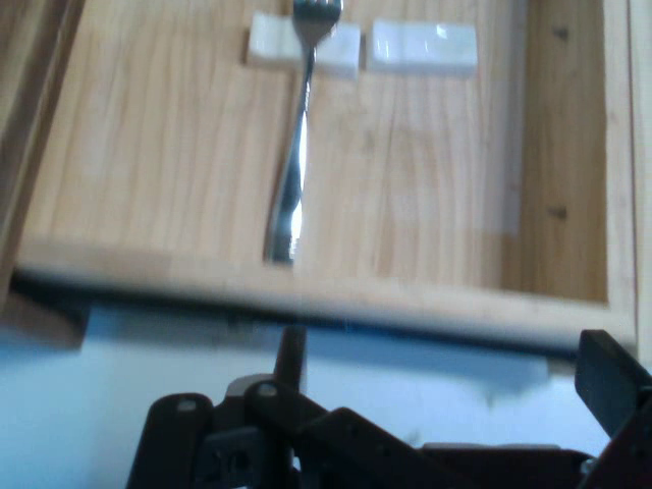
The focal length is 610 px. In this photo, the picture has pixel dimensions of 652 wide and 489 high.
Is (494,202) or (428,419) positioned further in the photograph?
(494,202)

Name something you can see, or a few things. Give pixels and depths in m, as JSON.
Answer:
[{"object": "fork", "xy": [295, 162], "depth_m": 0.404}]

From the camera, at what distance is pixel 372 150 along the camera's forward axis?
0.418m

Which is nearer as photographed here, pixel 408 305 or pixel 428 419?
pixel 408 305

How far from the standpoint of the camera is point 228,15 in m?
0.435

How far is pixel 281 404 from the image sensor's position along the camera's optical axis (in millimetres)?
124

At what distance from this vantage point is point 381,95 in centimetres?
43.0

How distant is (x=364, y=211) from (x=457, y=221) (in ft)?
0.206

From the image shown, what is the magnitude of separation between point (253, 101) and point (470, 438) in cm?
26.0

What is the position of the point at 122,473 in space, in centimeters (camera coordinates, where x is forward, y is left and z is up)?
(35.6, 11.7, -13.2)

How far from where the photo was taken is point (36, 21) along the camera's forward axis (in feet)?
0.979

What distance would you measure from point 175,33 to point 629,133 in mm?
295

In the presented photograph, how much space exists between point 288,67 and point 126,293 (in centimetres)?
19.7

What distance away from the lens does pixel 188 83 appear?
1.368ft

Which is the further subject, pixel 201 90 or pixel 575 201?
pixel 201 90

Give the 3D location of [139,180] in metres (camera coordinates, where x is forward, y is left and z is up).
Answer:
(0.395, 0.120, 0.040)

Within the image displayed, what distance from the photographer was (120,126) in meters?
0.403

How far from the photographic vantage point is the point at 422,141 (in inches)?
16.67
